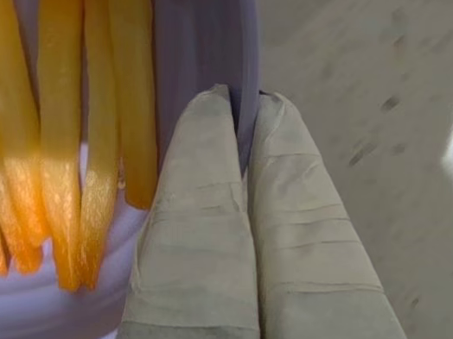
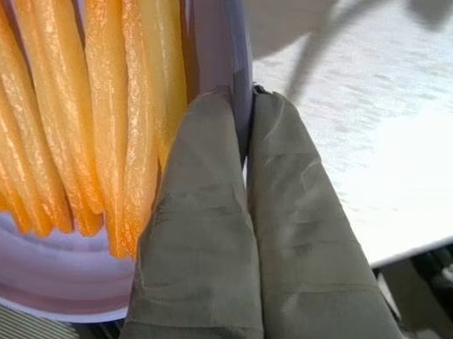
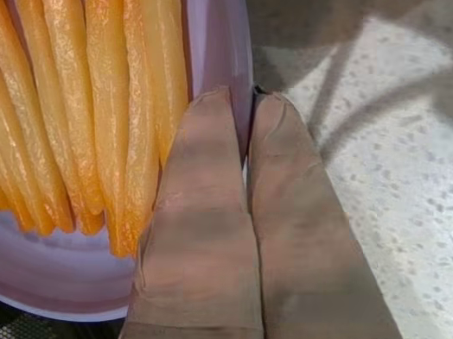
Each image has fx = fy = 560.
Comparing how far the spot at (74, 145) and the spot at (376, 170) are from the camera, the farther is the spot at (376, 170).
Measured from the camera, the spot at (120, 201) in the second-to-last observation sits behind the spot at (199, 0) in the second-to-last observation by 0.033 m.
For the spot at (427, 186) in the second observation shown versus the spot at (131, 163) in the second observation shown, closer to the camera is the spot at (131, 163) in the second observation shown.
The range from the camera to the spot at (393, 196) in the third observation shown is 0.209 m.
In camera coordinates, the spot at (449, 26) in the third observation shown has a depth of 0.172 m.
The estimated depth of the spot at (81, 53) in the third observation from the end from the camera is 0.144 m.
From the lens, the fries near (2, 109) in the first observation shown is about 0.147 m away.
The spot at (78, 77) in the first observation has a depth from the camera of 0.145 m.
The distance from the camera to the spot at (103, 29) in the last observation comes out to 0.136 m.
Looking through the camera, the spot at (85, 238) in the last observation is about 0.174 m away.
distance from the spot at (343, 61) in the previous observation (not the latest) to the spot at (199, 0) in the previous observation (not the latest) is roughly 0.135 m
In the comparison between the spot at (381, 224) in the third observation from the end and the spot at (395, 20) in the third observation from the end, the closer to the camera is the spot at (395, 20) in the third observation from the end.
